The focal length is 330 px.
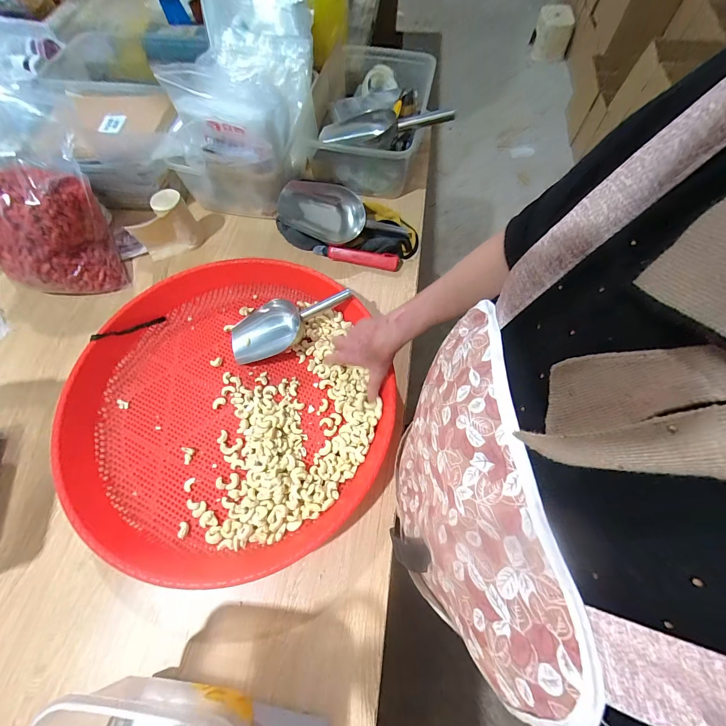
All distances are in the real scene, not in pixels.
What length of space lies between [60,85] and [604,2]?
2.32 m

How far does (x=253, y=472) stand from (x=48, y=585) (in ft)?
1.03

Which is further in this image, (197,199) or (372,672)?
(197,199)

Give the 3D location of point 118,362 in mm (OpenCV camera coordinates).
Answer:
(-425, -1, 566)

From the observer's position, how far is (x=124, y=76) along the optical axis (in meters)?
0.94

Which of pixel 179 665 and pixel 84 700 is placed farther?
pixel 179 665

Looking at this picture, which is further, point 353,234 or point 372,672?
point 353,234

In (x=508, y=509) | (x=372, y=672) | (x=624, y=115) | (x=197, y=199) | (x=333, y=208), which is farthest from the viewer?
(x=624, y=115)

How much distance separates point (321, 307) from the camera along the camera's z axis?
54.9cm

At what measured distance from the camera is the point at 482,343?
0.22 metres

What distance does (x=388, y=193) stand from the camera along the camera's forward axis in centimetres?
73.4

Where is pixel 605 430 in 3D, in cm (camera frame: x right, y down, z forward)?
(8.6, 2.4, 11.6)

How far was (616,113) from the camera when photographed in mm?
1374

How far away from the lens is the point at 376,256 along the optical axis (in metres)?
0.65

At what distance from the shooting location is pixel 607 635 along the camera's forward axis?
126 mm

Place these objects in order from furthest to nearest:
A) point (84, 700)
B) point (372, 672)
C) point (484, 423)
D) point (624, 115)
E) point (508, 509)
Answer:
point (624, 115)
point (372, 672)
point (84, 700)
point (484, 423)
point (508, 509)

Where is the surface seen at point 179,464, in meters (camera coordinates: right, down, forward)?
(-0.289, 0.160, 0.515)

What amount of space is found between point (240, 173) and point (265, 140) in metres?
0.08

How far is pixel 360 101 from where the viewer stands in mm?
729

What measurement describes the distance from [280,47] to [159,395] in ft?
2.46

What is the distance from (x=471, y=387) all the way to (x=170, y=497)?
49.8cm

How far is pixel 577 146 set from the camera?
166.0 cm

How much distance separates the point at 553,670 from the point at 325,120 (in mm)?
915
